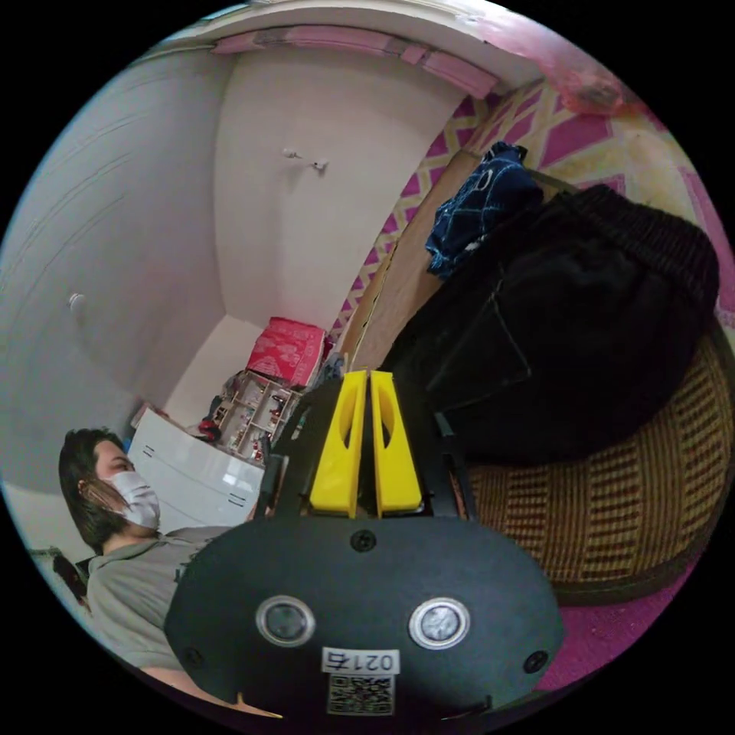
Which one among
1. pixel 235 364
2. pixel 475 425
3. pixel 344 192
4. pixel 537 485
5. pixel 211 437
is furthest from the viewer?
pixel 235 364

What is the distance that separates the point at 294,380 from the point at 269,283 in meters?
1.30

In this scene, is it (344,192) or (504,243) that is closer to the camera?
(504,243)

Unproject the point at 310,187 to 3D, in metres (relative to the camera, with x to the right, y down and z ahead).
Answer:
(-0.500, -1.577, 1.413)

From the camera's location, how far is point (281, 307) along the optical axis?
2.82 m

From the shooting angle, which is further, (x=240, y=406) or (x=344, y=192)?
(x=240, y=406)

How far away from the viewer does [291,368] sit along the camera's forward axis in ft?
9.15

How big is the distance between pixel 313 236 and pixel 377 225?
65.3 cm

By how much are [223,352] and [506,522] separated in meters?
3.60

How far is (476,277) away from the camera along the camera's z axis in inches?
10.25

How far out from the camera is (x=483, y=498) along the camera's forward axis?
0.535ft

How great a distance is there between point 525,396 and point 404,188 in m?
1.89

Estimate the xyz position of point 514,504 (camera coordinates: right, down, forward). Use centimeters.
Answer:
(11.8, 10.6, 13.2)

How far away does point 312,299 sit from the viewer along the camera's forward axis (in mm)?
2607

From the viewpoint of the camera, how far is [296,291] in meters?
2.53

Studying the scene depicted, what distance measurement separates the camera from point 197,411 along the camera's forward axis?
2345 millimetres

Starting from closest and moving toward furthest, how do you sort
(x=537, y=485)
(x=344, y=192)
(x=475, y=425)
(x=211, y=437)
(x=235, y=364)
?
(x=537, y=485), (x=475, y=425), (x=344, y=192), (x=211, y=437), (x=235, y=364)

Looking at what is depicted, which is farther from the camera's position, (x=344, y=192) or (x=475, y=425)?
(x=344, y=192)

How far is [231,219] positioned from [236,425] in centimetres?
251.9

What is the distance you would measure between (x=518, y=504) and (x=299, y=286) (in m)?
2.77

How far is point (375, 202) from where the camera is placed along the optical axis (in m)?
1.48

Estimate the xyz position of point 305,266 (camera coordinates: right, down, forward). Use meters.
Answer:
(-0.712, -1.178, 2.190)

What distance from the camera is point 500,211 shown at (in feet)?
0.77
